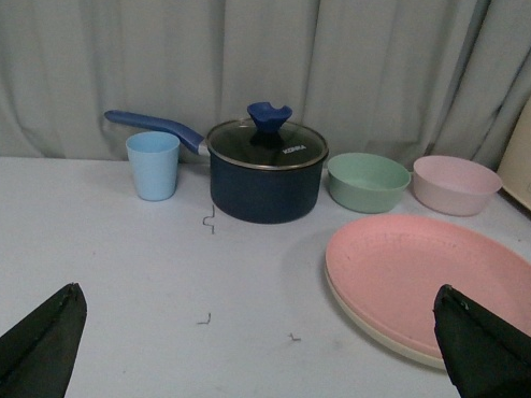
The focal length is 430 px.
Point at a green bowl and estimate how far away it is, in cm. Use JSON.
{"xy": [356, 172], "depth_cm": 69.0}
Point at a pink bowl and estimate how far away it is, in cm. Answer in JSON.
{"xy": [446, 192], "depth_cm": 60.0}
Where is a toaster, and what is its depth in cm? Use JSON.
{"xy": [526, 170], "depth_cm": 61.8}
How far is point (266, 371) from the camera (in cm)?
38.4
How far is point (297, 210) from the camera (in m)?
0.587
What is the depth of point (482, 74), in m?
0.613
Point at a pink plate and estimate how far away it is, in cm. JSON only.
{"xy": [389, 261], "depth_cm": 51.0}
